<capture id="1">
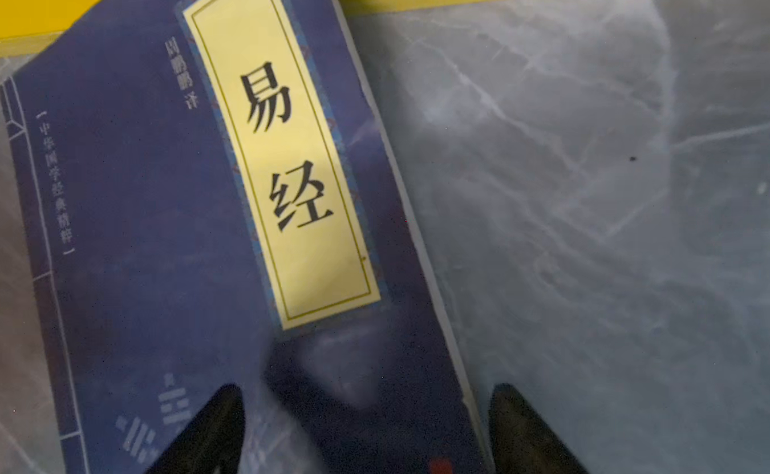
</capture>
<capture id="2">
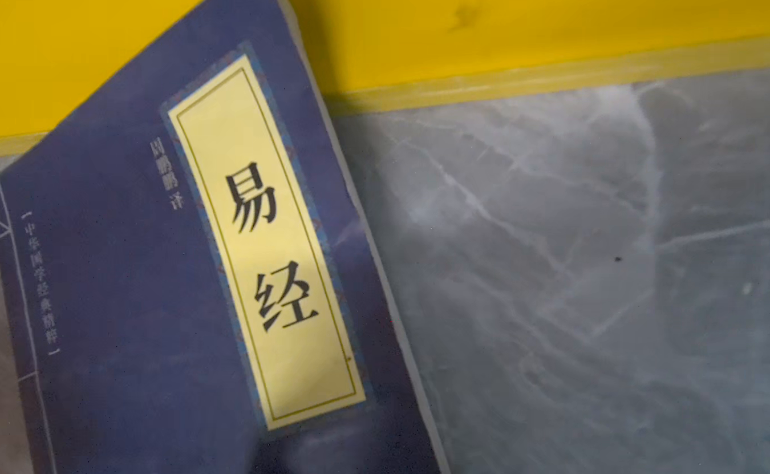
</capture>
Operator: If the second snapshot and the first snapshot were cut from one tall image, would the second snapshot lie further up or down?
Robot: up
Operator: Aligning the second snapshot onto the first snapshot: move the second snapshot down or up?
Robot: up
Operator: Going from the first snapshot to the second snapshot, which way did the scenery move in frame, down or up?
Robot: down
